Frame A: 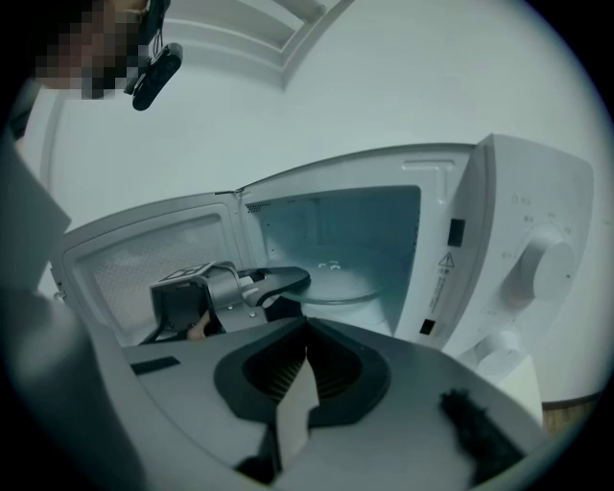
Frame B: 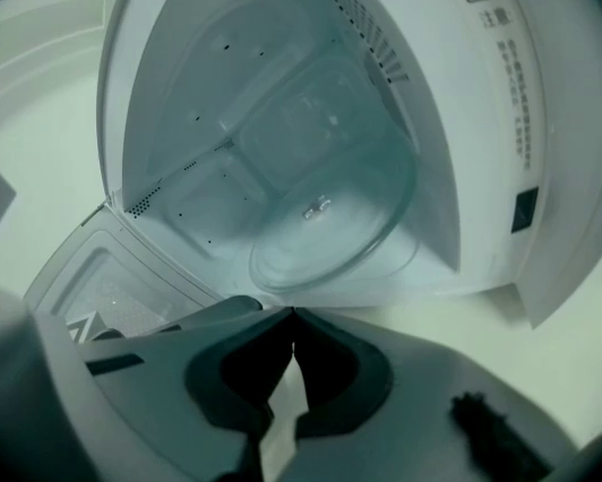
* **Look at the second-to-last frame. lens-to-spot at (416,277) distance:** 116 mm
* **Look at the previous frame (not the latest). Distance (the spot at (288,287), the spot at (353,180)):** 140 mm
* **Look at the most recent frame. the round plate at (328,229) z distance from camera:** 191 mm
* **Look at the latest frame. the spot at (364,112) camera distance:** 212 mm
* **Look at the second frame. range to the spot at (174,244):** 205 mm
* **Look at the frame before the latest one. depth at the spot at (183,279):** 117 mm
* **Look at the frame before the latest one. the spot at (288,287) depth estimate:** 172 mm
